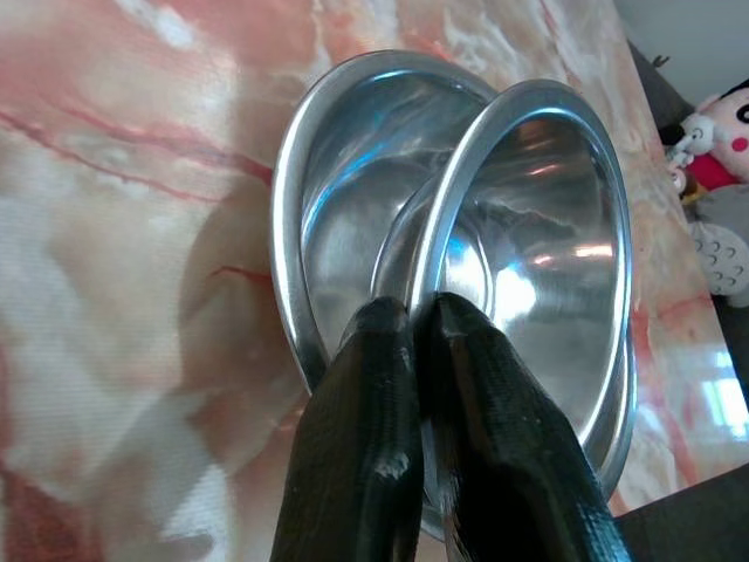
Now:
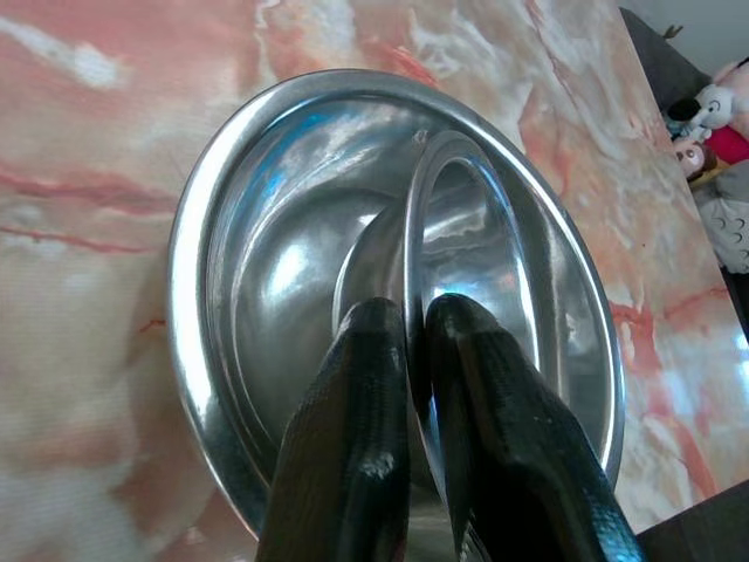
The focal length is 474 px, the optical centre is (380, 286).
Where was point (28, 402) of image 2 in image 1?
[118, 327]
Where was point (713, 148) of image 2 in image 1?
[694, 173]
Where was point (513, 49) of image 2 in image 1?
[532, 56]
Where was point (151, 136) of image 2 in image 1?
[222, 97]
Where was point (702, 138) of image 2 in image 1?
[685, 163]
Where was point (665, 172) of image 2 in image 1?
[660, 186]
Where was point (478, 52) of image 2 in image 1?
[502, 55]
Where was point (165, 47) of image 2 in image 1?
[234, 17]
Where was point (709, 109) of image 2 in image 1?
[693, 136]
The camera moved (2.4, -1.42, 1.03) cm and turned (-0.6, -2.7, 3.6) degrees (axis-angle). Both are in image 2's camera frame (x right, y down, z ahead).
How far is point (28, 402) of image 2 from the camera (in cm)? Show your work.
Match in image 1: (118, 327)
Lens distortion: small
With the camera's turn undone = (118, 327) rotated by (0.6, 2.7, -3.6) degrees = (149, 336)
Disparity in x = 149 - 28 = 121 px
Pixels from centre = 149 - 380 = -231 px
Depth = (focal length · move right - pixels from centre · move ahead) / disparity = (474 · 2.4 - (-231) · 1.03) / 121 = (1137.6 - (-237.93)) / 121 = 1375.53 / 121 = 11.4 cm
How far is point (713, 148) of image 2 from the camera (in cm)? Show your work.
Match in image 1: (694, 173)
Lens distortion: small
With the camera's turn undone = (694, 173) rotated by (0.6, 2.7, -3.6) degrees = (720, 143)
Disparity in x = 720 - 713 = 7 px, too small to triangulate
Estimated depth ≈ 113.6 cm
